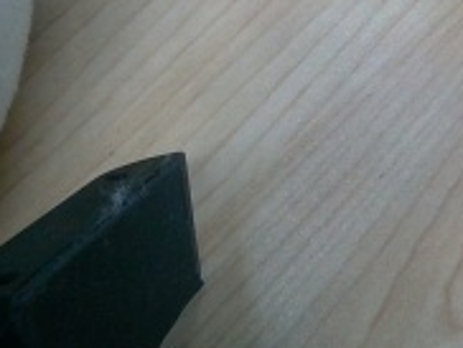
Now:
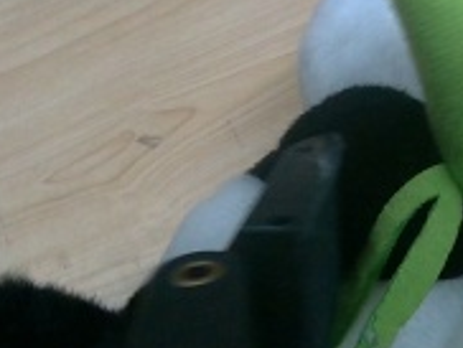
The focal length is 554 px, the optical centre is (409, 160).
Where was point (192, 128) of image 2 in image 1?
out of view
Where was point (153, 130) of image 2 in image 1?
out of view
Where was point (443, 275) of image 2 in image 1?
out of view
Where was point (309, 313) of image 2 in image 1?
on the gripper
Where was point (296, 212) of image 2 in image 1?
on the gripper
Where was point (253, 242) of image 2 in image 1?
on the gripper
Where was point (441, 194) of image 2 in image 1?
out of view
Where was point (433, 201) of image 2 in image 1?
out of view
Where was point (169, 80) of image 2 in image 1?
out of view
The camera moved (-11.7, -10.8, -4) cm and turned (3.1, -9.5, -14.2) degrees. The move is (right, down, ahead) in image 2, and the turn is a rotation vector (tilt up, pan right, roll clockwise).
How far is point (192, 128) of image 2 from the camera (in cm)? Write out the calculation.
Same point in image 1: out of view, so can't triangulate
Estimated depth ≈ 22.2 cm
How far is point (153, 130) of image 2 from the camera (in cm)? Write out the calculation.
Same point in image 1: out of view, so can't triangulate
Estimated depth ≈ 22.3 cm
